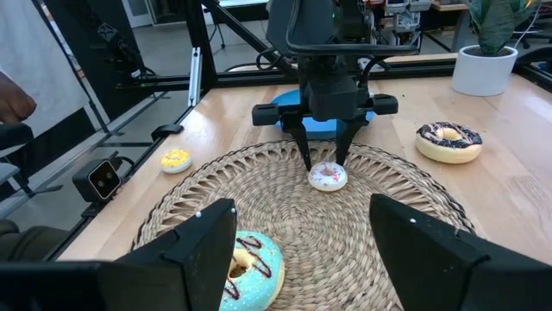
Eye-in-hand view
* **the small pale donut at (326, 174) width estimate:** 48 mm
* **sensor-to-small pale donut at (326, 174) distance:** 354 mm
